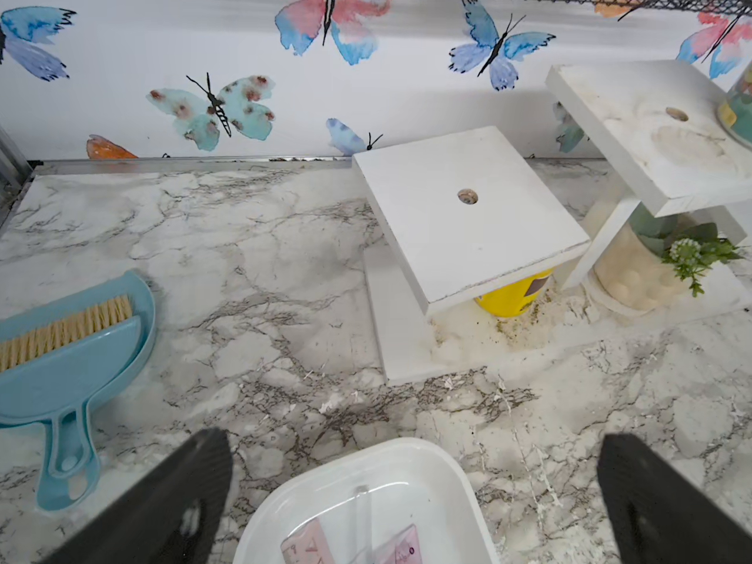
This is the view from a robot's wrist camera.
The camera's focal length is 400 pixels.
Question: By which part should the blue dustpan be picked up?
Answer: By its looped handle.

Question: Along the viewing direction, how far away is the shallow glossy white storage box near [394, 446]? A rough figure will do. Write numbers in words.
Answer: Two hundred ninety-eight millimetres.

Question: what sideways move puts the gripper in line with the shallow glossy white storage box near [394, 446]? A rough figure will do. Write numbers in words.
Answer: Fourteen millimetres left.

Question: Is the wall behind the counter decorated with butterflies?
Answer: Yes, it is.

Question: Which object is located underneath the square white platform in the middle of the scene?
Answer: A yellow container.

